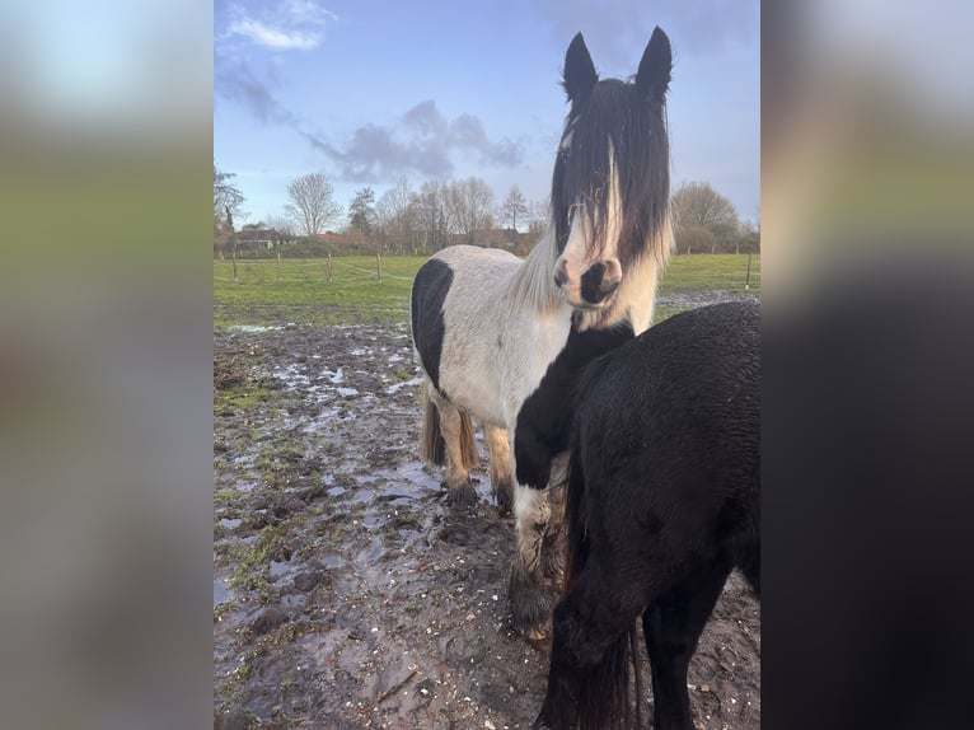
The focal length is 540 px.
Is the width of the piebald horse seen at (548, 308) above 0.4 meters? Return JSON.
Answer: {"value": true}
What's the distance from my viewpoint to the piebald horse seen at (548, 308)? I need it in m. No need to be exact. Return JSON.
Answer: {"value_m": 1.6}
